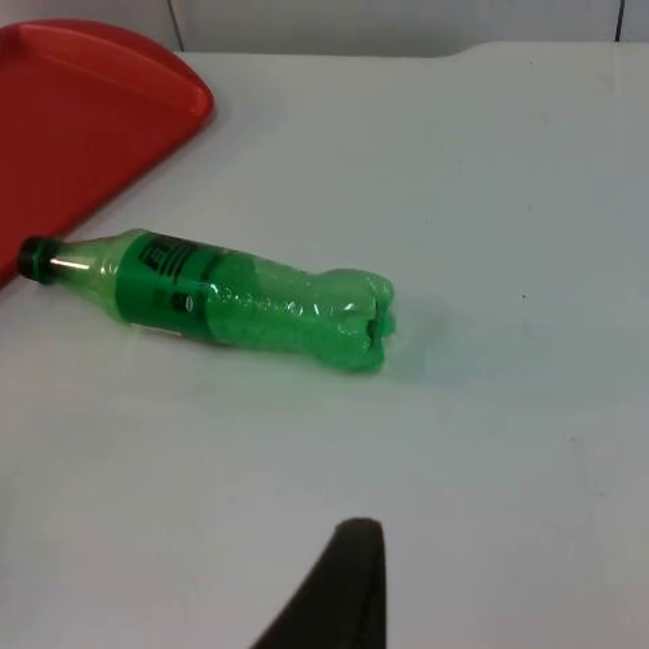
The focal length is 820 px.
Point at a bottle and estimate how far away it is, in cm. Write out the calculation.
Position in the image: (165, 283)
Edge pixels: (19, 253), (392, 328)
Apparent span = √((392 - 19)² + (328 - 253)²) = 380 px
Real span ≈ 23.8 cm
Depth = focal length · real span / apparent span = 820 · 23.8 / 380 = 51.4 cm
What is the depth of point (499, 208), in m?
0.585
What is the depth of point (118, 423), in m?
0.476
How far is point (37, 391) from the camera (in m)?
0.495
